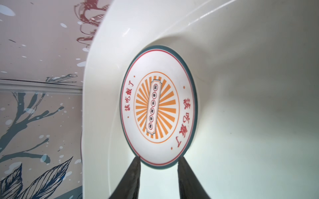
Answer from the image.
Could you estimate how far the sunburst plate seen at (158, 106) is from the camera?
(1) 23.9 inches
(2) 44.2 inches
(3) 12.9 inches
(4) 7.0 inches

(4)

